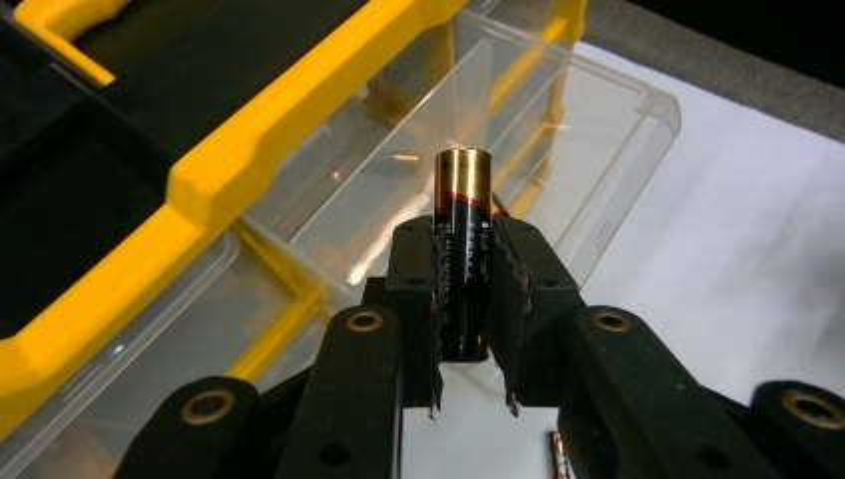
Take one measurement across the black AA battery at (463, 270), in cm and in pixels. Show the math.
Actual span ≈ 4.3 cm
Edge pixels: (463, 150), (463, 360)
Span in the image = 360 − 150 = 210 px
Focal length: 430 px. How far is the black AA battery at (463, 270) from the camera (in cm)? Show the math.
Depth = focal length × actual span / span in the image = 430 × 4.3 / 210 = 8.8 cm
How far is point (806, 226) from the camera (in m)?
0.425
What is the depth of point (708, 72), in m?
1.321
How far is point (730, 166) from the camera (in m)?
0.464
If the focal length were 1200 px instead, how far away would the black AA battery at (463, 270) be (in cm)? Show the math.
Depth = focal length × actual span / span in the image = 1200 × 4.3 / 210 = 24.6 cm
